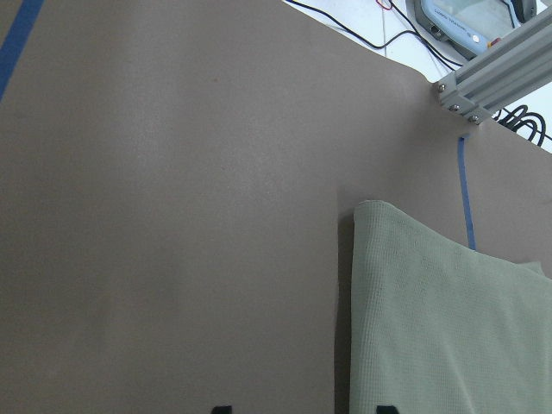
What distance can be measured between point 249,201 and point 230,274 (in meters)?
0.054

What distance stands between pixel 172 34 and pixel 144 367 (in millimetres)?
224

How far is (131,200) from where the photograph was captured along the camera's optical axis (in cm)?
23.4

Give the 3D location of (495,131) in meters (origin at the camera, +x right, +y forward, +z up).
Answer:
(0.265, 0.485, 0.094)

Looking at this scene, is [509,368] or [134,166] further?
[509,368]

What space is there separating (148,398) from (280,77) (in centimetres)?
25.1

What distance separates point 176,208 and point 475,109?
35.2cm

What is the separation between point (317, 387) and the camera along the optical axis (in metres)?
0.255

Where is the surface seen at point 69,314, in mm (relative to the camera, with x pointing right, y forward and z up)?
(-103, 200, -52)

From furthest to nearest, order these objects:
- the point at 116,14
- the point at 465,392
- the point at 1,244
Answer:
1. the point at 465,392
2. the point at 116,14
3. the point at 1,244

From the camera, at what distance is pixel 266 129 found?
30.4cm

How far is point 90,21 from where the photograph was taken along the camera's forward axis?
0.852ft

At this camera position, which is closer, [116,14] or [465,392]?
[116,14]

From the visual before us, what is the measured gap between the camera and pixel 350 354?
0.278 metres

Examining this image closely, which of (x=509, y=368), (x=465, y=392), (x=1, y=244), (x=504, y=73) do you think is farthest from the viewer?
(x=504, y=73)

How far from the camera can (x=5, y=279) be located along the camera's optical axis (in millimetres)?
191

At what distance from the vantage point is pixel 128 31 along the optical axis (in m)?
0.271

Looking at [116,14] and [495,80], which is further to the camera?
[495,80]

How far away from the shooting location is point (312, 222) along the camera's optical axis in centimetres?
29.9

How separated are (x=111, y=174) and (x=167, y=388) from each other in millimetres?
123

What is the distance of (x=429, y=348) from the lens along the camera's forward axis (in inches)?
12.37

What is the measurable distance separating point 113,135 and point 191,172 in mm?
51

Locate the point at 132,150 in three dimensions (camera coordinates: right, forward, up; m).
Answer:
(-0.088, 0.245, 0.036)
